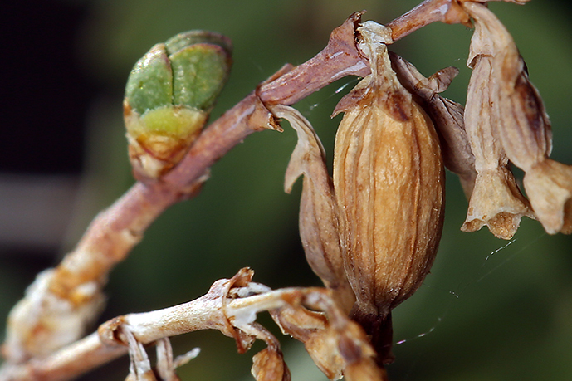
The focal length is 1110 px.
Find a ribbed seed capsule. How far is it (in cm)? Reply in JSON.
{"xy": [385, 193], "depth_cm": 3.8}
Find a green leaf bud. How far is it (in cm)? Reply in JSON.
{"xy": [173, 98], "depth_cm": 4.1}
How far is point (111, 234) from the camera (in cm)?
4.7
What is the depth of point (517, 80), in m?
0.036
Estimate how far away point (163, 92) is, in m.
0.041
